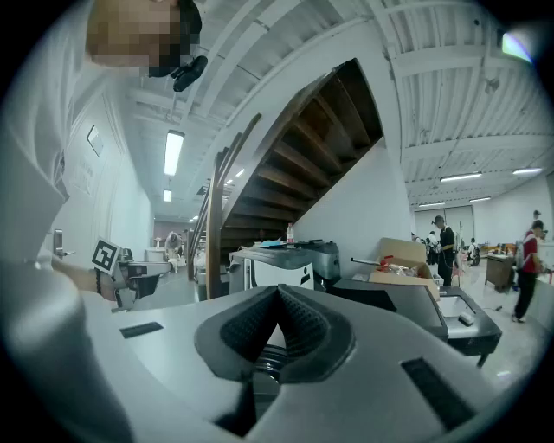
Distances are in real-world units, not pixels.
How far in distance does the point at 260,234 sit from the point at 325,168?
1.284 metres

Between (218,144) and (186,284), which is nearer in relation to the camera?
(218,144)

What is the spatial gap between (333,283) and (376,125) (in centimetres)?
202.9

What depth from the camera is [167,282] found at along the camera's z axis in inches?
93.54

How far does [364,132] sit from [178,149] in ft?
7.510

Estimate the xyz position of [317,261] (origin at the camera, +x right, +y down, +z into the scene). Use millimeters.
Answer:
(416, 446, 1371)

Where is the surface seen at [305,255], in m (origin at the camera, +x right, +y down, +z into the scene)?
(0.212, 0.274, 1.008)

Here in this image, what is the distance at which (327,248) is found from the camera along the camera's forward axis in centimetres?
143.4

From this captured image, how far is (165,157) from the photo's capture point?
1.355 metres

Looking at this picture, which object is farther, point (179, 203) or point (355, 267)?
point (179, 203)

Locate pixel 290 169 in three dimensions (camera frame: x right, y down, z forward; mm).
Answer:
(126, -584, 1410)

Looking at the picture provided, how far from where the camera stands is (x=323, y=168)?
164.6 centimetres

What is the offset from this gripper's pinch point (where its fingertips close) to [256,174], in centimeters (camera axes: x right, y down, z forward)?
(-20.3, -48.9, 106.5)

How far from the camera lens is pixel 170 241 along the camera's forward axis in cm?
305.6

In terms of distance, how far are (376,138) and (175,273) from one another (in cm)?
525.7

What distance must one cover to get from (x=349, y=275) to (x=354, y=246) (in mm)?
421

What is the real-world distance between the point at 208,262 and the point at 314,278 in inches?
50.25

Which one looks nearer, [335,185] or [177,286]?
[335,185]

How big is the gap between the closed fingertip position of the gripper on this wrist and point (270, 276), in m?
0.795

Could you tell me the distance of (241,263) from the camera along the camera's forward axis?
989 millimetres

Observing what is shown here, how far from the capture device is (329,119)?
3.261ft

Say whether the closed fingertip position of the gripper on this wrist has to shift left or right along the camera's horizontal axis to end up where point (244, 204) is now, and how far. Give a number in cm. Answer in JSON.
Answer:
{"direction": "left", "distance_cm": 41.7}

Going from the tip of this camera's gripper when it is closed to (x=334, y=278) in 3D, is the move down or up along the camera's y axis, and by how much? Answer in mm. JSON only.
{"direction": "down", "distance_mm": 621}

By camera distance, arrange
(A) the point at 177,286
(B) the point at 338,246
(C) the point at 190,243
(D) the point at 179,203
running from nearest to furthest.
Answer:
(B) the point at 338,246
(A) the point at 177,286
(C) the point at 190,243
(D) the point at 179,203

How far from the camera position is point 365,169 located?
1551 millimetres

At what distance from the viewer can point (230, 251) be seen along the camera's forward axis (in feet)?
7.172

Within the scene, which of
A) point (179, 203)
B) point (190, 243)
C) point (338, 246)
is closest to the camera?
point (338, 246)
